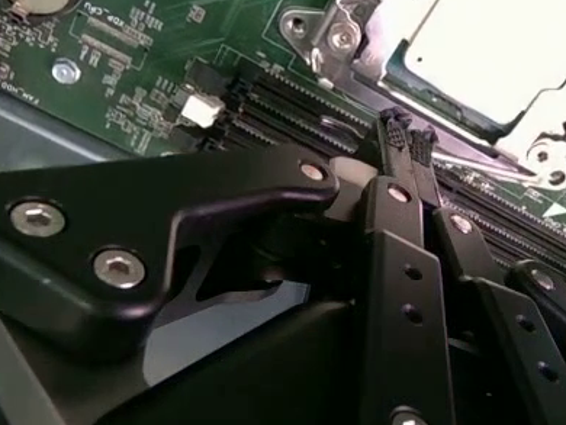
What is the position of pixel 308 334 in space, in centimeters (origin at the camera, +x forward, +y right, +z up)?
(8.4, 0.4, -1.8)

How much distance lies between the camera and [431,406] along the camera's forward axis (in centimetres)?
6.9

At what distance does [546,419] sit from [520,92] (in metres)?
0.107

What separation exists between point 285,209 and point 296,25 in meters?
0.075

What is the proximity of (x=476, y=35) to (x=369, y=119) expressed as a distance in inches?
1.58

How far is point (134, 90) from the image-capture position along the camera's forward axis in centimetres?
17.6

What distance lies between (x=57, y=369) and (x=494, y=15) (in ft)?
0.423

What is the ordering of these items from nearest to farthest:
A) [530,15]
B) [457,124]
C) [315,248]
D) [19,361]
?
[19,361]
[315,248]
[530,15]
[457,124]

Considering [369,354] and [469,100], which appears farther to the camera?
[469,100]

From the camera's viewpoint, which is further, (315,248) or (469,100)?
(469,100)

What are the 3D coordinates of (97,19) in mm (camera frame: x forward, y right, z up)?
(165, -52, 54)

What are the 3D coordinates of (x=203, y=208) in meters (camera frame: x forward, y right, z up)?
(0.093, -0.012, 0.001)

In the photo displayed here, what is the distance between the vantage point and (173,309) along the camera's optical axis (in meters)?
0.099

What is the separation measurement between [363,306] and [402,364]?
0.013m

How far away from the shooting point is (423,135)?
0.505 feet

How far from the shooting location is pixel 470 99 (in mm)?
156

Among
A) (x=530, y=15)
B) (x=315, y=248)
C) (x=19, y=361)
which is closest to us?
(x=19, y=361)

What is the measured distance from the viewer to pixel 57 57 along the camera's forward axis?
6.80 inches

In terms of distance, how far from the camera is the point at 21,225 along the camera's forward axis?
0.075 metres

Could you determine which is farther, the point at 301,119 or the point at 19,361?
the point at 301,119

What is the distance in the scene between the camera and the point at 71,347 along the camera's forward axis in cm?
7.4

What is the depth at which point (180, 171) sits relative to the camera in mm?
98
